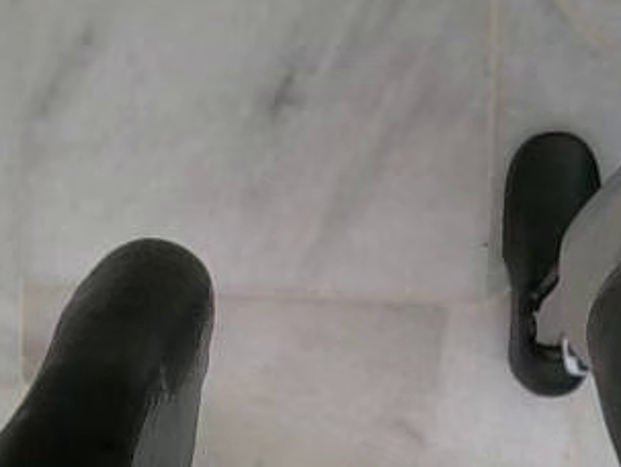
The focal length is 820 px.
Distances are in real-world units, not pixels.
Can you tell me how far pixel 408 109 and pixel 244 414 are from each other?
0.857ft

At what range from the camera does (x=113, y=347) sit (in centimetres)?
8.1

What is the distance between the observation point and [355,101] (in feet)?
1.98

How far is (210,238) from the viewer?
2.051ft

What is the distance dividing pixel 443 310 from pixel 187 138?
22.9 cm

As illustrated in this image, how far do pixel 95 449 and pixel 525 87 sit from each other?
1.843ft

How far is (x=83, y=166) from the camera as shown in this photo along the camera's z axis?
0.63 metres

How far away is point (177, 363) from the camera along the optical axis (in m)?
0.09

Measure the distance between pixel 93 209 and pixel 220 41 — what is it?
158mm

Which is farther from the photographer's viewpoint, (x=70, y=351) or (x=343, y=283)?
(x=343, y=283)

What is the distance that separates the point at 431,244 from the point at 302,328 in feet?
0.38

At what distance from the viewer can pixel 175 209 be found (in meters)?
0.63

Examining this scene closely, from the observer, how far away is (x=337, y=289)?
2.025ft

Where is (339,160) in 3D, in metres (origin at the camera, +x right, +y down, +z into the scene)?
(0.021, -0.053, 0.609)

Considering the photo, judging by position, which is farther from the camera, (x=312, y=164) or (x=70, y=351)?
(x=312, y=164)

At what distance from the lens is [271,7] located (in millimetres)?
606

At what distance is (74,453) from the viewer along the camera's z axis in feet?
0.21

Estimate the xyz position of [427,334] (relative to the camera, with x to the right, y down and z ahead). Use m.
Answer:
(0.087, 0.076, 0.611)

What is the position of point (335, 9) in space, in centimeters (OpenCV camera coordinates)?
(1.8, -16.0, 60.0)

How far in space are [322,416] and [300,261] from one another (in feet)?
0.40

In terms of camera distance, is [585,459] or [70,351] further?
[585,459]
